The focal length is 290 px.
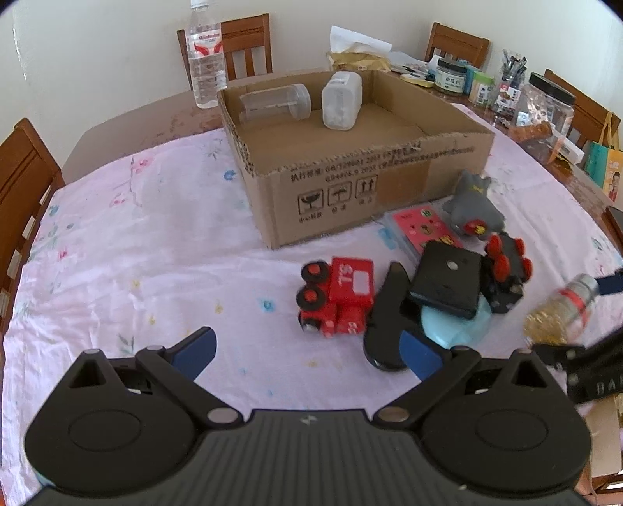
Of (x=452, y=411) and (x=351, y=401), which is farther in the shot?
(x=351, y=401)

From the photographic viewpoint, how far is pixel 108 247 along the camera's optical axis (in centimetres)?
24.3

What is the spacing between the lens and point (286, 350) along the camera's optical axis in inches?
7.35

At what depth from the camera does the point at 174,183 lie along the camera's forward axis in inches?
11.90

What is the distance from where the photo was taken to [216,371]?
17.6 cm

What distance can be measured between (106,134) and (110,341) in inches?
19.19

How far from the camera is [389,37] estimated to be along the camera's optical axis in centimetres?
113.7

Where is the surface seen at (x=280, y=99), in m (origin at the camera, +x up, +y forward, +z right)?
(0.212, 0.338, -0.036)

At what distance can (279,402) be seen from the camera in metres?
0.164

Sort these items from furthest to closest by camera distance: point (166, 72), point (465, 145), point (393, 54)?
1. point (393, 54)
2. point (166, 72)
3. point (465, 145)

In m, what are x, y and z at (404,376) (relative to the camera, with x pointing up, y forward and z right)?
(-0.075, 0.172, 0.063)

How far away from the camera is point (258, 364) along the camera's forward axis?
18.0cm

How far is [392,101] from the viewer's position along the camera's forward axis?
0.374 meters

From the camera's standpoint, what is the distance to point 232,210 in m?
0.271

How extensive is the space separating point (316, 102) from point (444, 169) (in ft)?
0.800

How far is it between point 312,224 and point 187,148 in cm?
24.1

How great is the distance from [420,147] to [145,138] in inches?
16.96

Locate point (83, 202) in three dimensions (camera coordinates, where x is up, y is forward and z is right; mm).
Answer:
(78, 296, -300)

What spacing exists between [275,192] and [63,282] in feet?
0.779

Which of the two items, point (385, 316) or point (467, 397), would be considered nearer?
point (467, 397)

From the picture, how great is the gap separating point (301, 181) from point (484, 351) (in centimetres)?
18.1

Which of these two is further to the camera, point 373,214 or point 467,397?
point 373,214

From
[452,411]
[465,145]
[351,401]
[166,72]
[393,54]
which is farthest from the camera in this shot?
[393,54]
